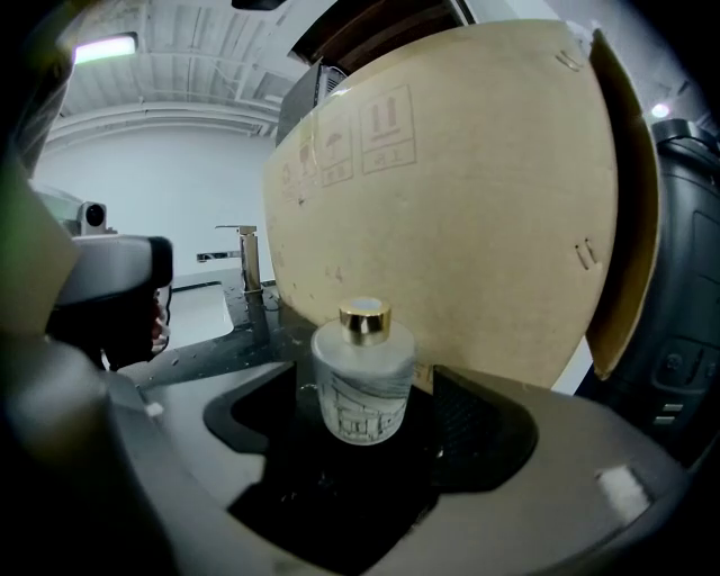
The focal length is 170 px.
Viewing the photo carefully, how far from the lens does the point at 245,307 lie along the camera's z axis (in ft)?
1.004

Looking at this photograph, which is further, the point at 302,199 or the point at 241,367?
the point at 302,199

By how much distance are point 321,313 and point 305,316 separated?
0.181 feet

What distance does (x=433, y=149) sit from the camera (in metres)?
0.090

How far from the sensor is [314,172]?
0.172 meters

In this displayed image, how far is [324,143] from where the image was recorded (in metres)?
0.148

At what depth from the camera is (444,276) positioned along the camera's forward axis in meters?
0.114

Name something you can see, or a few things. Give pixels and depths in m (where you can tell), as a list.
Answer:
- wet black sink counter [214, 349]: 0.174 m
- faucet [250, 260]: 0.370 m
- small frosted bottle [363, 383]
- large cardboard sheet [450, 190]: 0.094 m

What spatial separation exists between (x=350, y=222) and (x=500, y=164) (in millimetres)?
127

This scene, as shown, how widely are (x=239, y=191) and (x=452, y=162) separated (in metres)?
2.684

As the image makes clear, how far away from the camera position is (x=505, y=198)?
7.5cm

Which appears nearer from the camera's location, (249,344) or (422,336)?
(422,336)

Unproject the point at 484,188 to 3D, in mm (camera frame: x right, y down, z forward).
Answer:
(72, -56, 80)

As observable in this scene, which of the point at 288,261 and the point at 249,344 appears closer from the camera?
the point at 249,344

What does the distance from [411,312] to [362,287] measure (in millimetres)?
56

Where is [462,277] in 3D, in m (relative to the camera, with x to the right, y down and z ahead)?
(0.068, -0.004, 0.106)

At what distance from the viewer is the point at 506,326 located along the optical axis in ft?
0.306

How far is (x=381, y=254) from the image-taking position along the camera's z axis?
14.5 centimetres
